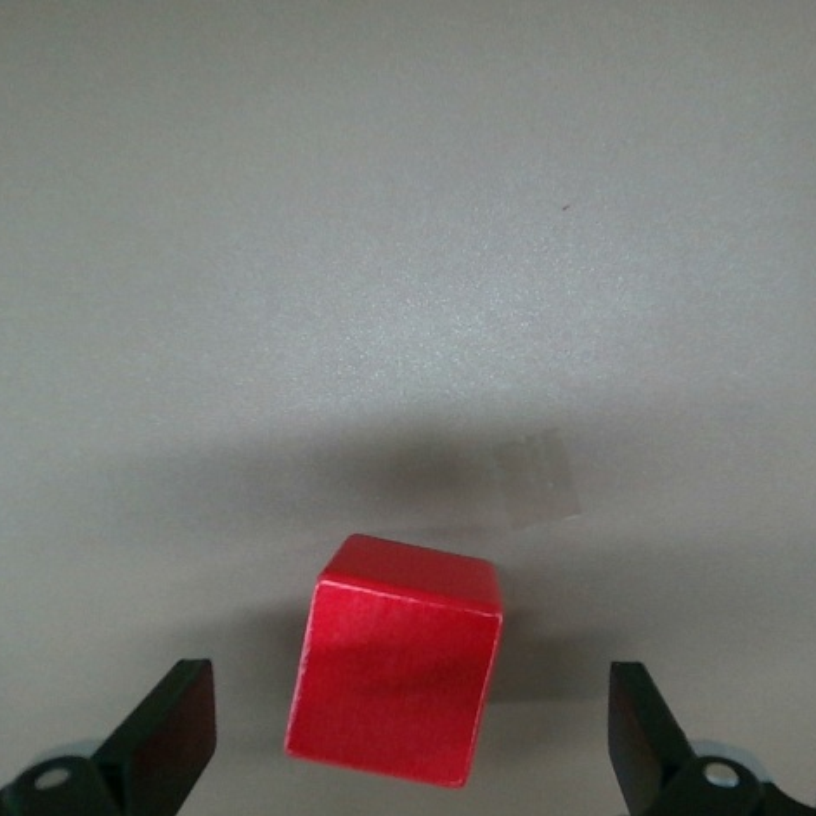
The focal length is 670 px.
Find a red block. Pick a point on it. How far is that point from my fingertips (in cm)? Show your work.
Where the fingertips would meet: pixel (413, 677), depth ≈ 16.4 cm
Red block: pixel (402, 636), depth ≈ 17.0 cm
Ahead = object depth - fingertip depth = 17.0 - 16.4 = 0.6 cm
Right of the fingertips ≈ -0.3 cm
Down from the fingertips ≈ -0.8 cm
Distance = sqrt(ahead^2 + right^2 + down^2) = sqrt(0.6^2 + (-0.3)^2 + (-0.8)^2) = 1.0 cm
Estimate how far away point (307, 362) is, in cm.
21.3
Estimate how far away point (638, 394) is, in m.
0.216
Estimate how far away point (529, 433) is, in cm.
21.6
